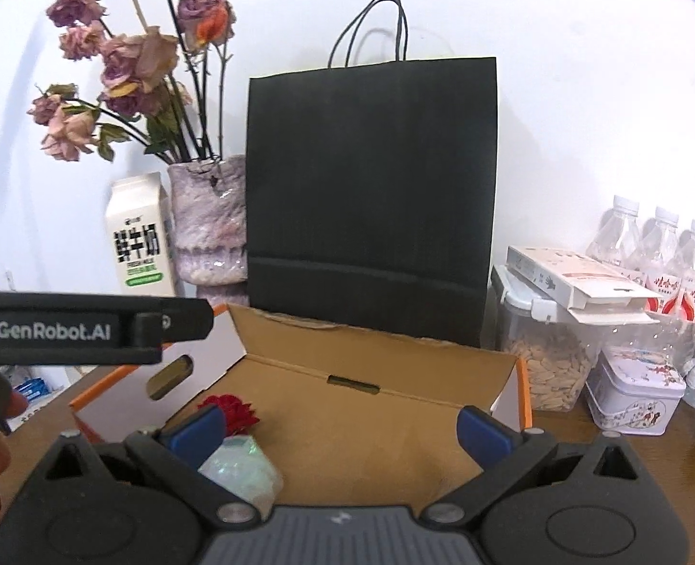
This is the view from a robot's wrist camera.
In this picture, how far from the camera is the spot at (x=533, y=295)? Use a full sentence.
The spot at (x=533, y=295) is at a depth of 283 millimeters.
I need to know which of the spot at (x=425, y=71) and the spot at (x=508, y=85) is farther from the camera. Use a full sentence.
Checking the spot at (x=425, y=71) against the spot at (x=508, y=85), the farther from the camera turns out to be the spot at (x=508, y=85).
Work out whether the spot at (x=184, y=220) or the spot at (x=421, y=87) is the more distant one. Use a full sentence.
Of the spot at (x=184, y=220) and the spot at (x=421, y=87), the one farther from the camera is the spot at (x=184, y=220).
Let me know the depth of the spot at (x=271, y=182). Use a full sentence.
In camera coordinates, the spot at (x=271, y=182) has a depth of 348 millimeters.
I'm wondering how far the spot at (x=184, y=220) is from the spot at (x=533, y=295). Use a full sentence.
The Euclidean distance from the spot at (x=533, y=295) to the spot at (x=184, y=220) measures 367 millimeters.
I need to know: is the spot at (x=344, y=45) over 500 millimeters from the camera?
Nope
